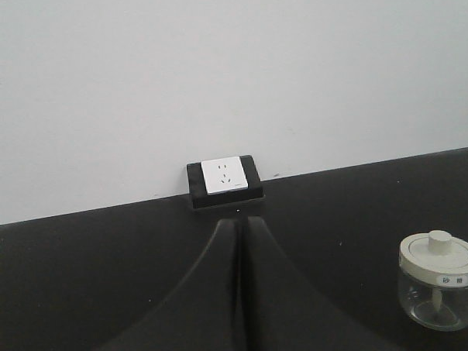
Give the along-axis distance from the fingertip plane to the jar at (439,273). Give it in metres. Roughly 0.202 metres.
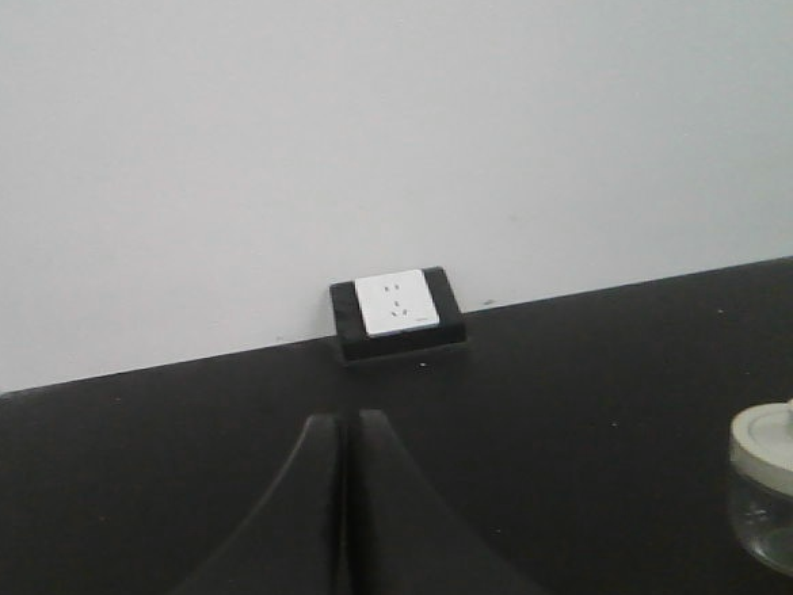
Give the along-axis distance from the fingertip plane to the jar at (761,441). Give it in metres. Roughly 0.223 metres.
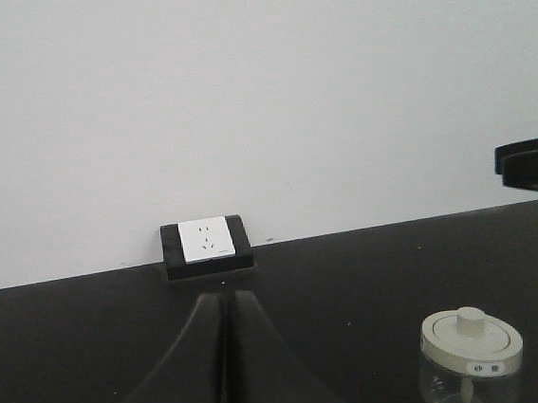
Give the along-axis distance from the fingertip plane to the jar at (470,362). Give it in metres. Roughly 0.201 metres.
